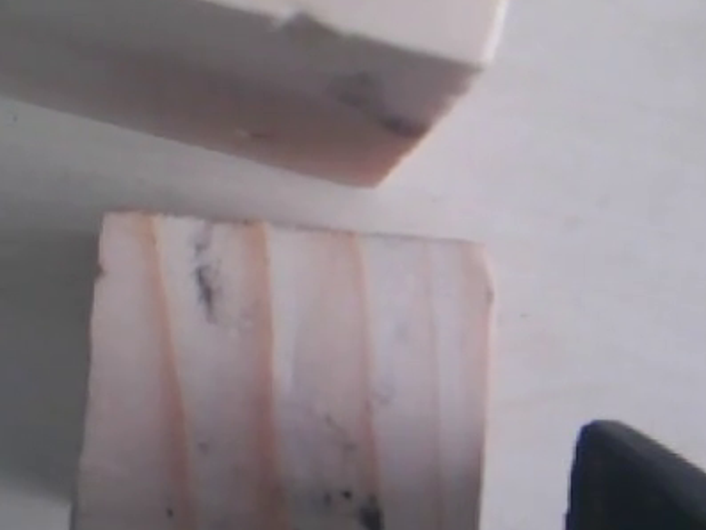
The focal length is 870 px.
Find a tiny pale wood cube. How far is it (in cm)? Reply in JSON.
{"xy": [281, 461], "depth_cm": 10.6}
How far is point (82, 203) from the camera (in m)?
0.160
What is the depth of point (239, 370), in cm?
10.7
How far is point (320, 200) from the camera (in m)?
0.159
